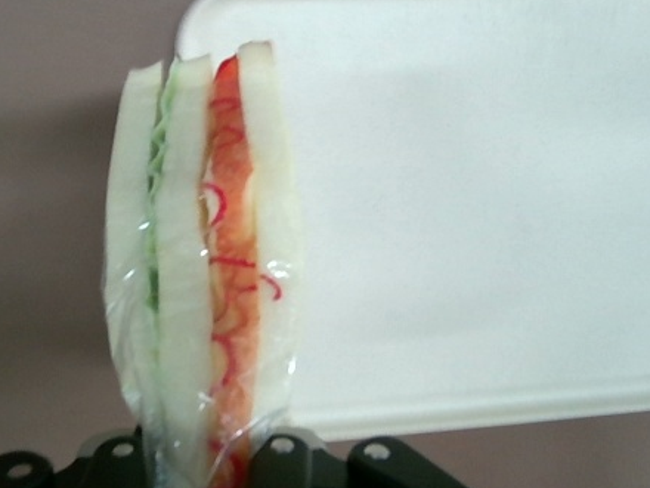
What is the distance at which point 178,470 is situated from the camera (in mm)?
128

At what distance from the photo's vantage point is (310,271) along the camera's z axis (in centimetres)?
33.5

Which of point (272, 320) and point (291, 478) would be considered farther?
point (272, 320)

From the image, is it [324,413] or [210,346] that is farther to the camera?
[324,413]

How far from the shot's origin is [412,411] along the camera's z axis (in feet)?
1.244

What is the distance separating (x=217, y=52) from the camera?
284 mm

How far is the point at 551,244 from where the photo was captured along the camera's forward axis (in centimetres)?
35.6

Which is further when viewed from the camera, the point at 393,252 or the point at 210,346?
the point at 393,252

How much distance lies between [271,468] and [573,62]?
0.293 m

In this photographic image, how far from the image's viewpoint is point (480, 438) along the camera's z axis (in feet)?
1.299

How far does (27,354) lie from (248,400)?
0.819 feet

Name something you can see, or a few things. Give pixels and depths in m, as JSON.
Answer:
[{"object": "sandwich", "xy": [201, 277], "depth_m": 0.135}]

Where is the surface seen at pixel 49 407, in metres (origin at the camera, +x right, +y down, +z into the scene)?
(-0.166, 0.098, 0.339)

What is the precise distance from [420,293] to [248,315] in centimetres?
23.0

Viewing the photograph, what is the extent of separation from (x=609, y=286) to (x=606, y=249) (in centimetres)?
2.5

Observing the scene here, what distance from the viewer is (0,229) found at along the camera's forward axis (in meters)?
0.299

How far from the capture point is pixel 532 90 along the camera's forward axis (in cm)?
32.2

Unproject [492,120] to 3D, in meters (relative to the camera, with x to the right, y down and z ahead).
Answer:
(0.093, -0.069, 0.324)
